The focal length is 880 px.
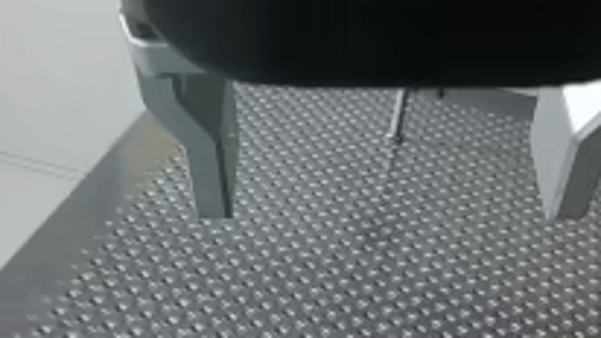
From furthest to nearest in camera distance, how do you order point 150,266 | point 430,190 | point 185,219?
point 430,190, point 185,219, point 150,266

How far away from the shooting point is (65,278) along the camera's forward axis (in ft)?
2.266

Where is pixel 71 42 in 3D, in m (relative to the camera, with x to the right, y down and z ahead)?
(-0.437, -0.243, 1.704)

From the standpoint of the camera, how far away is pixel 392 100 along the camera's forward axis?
0.975 meters

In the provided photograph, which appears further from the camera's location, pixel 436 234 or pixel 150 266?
pixel 436 234

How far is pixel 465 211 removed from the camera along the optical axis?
0.815 metres

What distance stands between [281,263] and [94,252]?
0.150m

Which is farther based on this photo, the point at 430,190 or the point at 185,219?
the point at 430,190

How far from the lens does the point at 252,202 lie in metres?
0.794

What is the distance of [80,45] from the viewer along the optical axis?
170.2 cm

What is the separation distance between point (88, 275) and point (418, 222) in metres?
0.289

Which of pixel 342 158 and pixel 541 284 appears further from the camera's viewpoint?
pixel 342 158

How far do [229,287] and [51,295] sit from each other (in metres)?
0.134

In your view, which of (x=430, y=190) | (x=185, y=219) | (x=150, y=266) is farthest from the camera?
(x=430, y=190)

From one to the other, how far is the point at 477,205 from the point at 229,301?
26.9 cm

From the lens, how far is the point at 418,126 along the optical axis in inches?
36.70

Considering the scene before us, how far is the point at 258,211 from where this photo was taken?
78.4 cm

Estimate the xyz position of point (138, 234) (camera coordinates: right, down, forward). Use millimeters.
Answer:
(-135, 55, 743)

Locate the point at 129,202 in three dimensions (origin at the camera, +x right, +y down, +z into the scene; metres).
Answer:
(-0.148, 0.029, 0.777)

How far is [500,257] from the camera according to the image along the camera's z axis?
2.504 feet

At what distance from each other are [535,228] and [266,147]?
0.877 ft

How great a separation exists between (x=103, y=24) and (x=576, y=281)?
1152 millimetres

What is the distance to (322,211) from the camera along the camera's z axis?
793 mm
